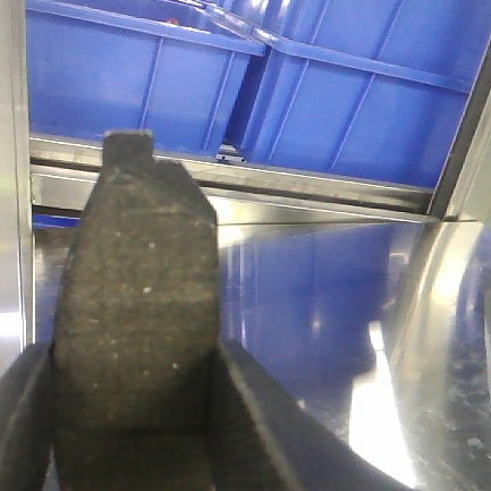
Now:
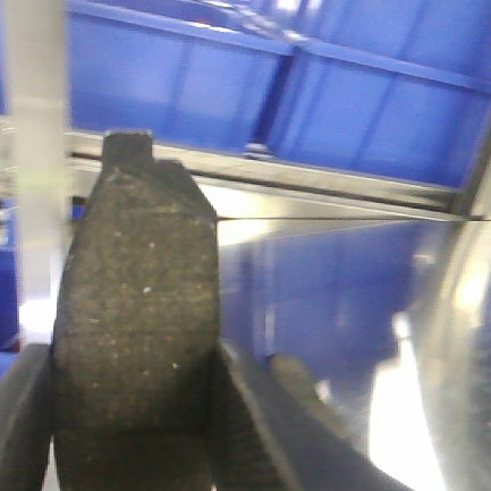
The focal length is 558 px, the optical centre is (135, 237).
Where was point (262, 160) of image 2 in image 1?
[234, 164]
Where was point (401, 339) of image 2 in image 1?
[376, 351]
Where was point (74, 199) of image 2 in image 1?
[33, 207]
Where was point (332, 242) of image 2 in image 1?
[306, 247]
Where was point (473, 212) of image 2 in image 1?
[446, 213]
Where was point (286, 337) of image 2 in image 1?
[260, 351]
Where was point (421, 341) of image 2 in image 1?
[396, 353]
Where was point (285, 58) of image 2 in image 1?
[257, 58]
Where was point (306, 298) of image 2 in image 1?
[280, 308]
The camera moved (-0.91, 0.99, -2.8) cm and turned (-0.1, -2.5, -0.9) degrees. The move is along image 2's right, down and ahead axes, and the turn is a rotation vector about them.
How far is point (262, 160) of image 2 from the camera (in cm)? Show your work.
Match in image 1: (234, 164)
Lens distortion: small
Without the rotation = (234, 164) rotated by (0.1, 2.5, 0.9) degrees = (261, 164)
Disparity in y = 164 - 160 = 4 px, too small to triangulate
Depth ≈ 76.4 cm
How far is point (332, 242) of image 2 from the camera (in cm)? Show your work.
Match in image 1: (306, 247)
Lens distortion: small
Without the rotation = (306, 247) rotated by (0.1, 2.5, 0.9) degrees = (333, 249)
Disparity in y = 249 - 242 = 7 px, too small to triangulate
Depth ≈ 70.4 cm
